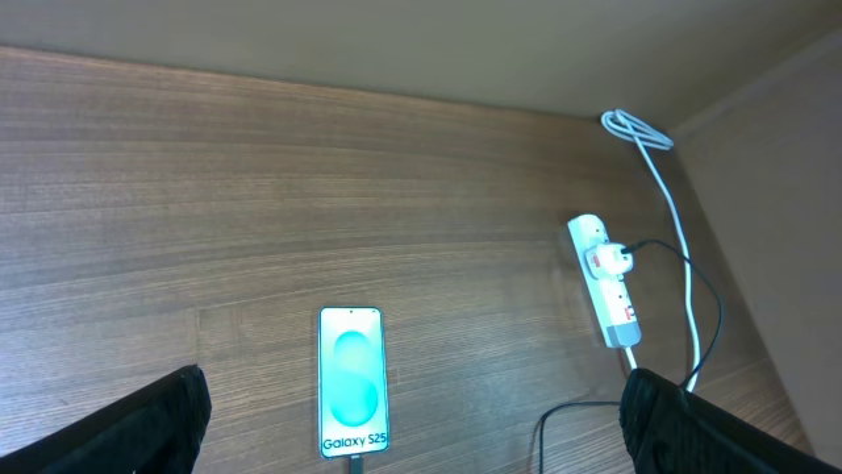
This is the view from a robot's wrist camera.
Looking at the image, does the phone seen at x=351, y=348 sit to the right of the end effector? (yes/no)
no

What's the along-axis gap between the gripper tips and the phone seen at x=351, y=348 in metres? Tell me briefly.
I'd say 0.280 metres.

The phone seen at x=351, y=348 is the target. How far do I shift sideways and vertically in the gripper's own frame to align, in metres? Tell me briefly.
Move 0.074 metres left and 0.229 metres down.

